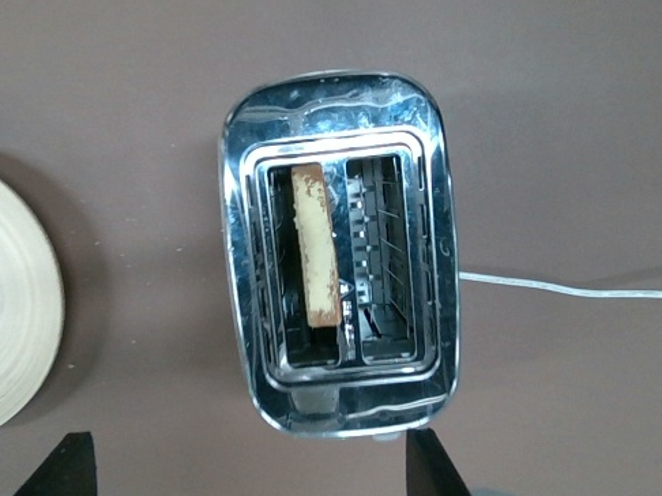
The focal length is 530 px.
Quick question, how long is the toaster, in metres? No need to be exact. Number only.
0.25

